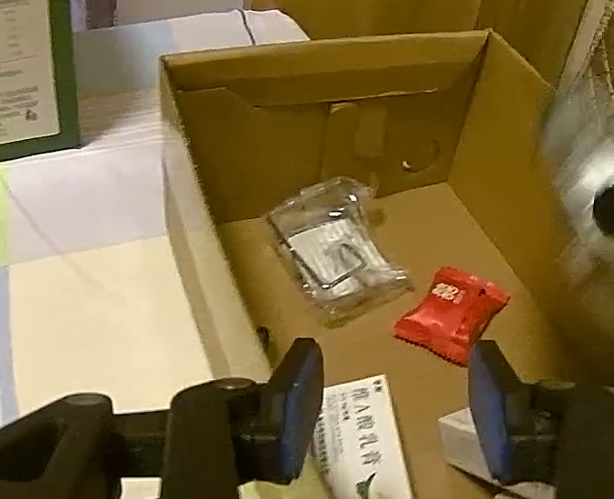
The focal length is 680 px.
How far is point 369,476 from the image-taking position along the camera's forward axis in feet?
1.049

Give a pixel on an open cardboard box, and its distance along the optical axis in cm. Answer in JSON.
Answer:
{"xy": [242, 81], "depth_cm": 36.5}

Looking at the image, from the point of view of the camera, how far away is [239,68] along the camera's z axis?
35.8cm

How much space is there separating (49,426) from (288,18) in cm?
62.5

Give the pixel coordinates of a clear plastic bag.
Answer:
[338,249]

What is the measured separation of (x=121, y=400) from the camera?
347 millimetres

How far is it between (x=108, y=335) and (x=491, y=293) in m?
0.231

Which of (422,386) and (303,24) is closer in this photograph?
(422,386)

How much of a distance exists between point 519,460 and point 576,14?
913mm

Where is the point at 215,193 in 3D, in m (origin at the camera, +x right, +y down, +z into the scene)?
(-0.057, -0.034, 0.417)

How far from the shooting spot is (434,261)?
0.441 m

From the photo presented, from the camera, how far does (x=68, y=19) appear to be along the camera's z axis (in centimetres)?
40.7

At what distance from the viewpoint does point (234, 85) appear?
365mm

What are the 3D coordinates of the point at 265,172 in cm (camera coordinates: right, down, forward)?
(-2.6, -4.8, 41.9)

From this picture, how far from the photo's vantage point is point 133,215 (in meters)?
0.442

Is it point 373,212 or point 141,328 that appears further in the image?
point 373,212

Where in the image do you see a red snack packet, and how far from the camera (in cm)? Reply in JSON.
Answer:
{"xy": [451, 314], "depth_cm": 38.6}

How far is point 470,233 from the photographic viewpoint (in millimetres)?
463

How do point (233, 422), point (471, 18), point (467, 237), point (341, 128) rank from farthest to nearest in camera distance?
point (471, 18), point (467, 237), point (341, 128), point (233, 422)

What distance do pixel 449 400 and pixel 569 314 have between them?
0.097m
